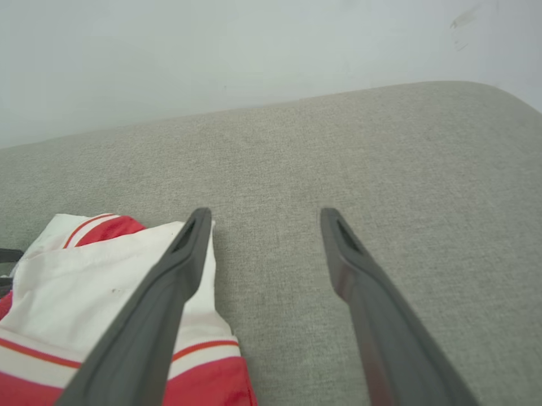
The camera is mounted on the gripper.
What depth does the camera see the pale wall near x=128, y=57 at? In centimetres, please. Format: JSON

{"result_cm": 46.8}

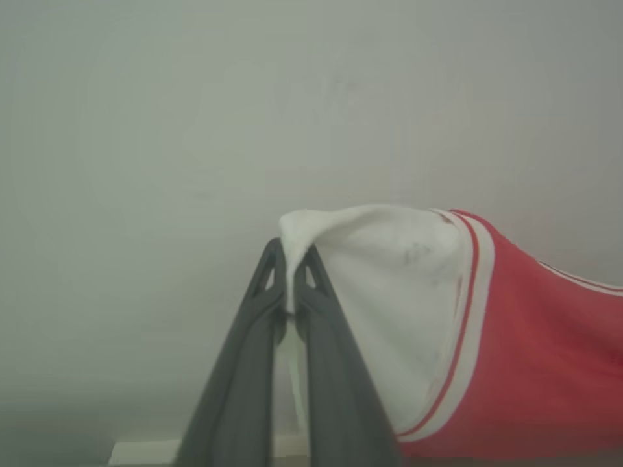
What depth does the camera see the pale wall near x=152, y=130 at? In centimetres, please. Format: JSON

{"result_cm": 24.5}

